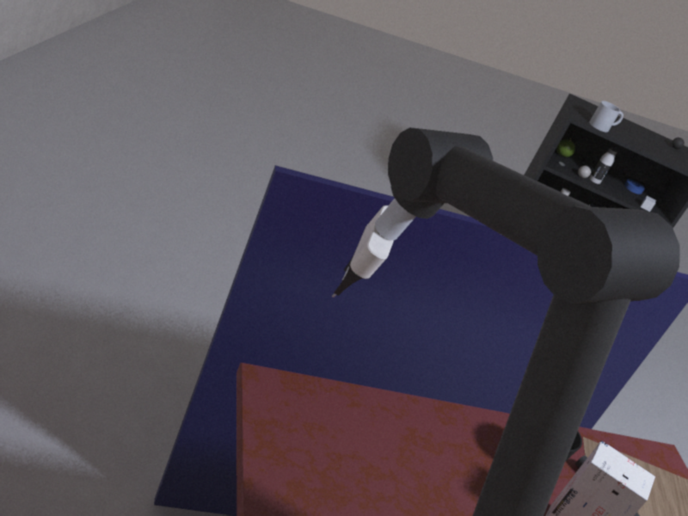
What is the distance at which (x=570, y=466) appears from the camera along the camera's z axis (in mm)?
1478

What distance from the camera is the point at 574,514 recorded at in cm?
128.6

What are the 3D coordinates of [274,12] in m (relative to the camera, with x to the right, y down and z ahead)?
(-0.422, -1.498, 4.996)

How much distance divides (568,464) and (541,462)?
56.4cm

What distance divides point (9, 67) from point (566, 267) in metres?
3.009

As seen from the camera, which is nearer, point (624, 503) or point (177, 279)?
point (624, 503)

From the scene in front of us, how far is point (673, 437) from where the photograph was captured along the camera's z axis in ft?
9.530

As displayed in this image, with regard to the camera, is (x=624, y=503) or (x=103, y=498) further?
(x=103, y=498)

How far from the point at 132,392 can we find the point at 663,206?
78.55 inches

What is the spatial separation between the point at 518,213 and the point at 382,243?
31.3 centimetres

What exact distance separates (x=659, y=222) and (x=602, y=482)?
0.515m

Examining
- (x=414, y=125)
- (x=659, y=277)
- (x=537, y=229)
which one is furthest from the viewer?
(x=414, y=125)

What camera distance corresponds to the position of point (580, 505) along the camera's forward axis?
1.276 meters

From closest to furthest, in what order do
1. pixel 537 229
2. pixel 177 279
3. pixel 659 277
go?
pixel 659 277, pixel 537 229, pixel 177 279

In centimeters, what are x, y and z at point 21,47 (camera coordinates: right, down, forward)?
(-135.8, -88.7, 345.2)

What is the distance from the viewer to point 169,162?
3.169m

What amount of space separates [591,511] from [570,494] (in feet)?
0.126

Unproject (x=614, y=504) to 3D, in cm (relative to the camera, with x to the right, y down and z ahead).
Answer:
(41.1, 37.5, 124.5)

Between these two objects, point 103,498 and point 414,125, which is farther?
point 414,125

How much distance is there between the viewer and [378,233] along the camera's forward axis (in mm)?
1264

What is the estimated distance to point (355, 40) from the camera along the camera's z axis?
201.26 inches

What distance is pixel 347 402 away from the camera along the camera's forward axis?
1403 mm

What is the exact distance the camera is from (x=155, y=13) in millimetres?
4312
